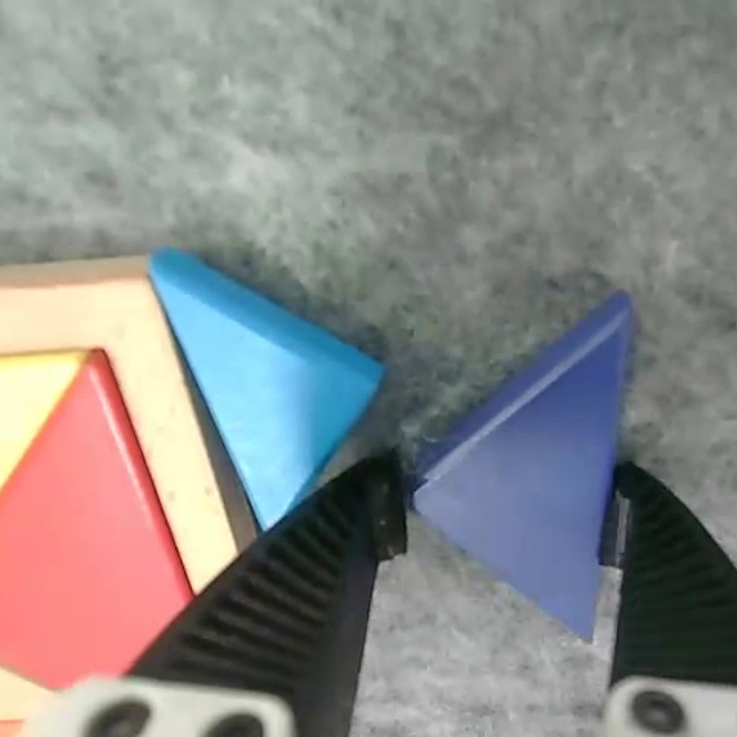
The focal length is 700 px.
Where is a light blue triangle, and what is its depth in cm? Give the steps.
Position in the image: (267, 392)
Endpoints: (199, 395), (330, 334)
Size in pixels = sqrt((330 - 199)**2 + (395 - 334)**2) = 145 px
Real size ~ 2.1 cm
Depth = focal length * real size / size in pixels = 700 * 2.1 / 145 = 10.1 cm
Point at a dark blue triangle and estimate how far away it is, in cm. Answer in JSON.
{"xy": [535, 478], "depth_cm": 11.2}
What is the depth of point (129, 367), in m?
0.099
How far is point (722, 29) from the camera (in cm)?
8.2
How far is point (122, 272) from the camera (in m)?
0.095
